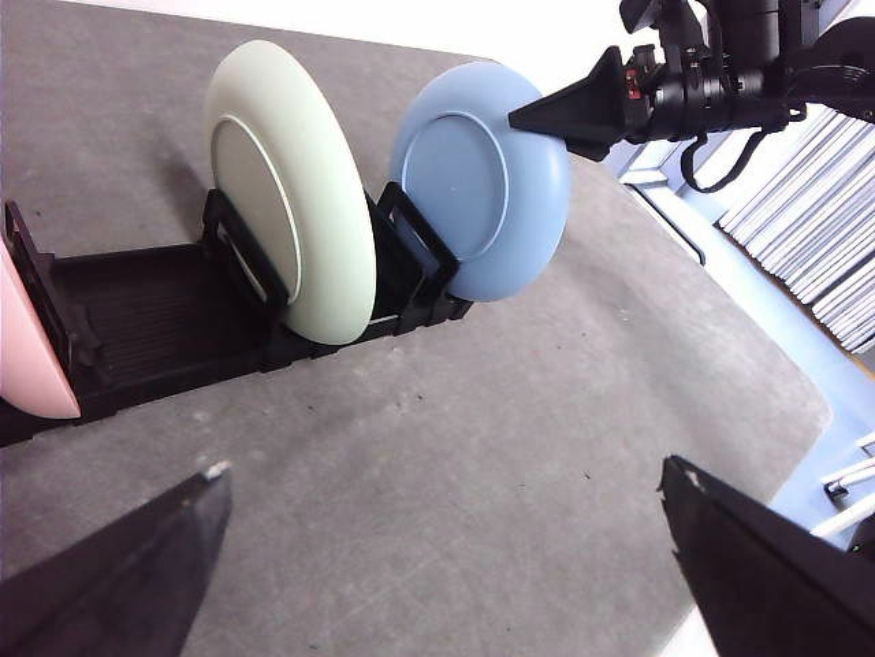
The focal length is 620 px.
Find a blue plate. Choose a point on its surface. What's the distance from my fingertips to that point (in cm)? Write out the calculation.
Where the fingertips would meet: pixel (453, 478), depth: about 12.3 cm
Blue plate: pixel (479, 193), depth: about 49.5 cm
Ahead = object depth - fingertip depth = 49.5 - 12.3 = 37.2 cm
Right of the fingertips: about 2.4 cm
Down from the fingertips: about -13.7 cm
Distance = sqrt(ahead^2 + right^2 + down^2) = sqrt(37.2^2 + 2.4^2 + (-13.7)^2) = 39.7 cm
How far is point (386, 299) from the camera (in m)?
0.550
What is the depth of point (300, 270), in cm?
37.3
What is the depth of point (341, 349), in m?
0.504
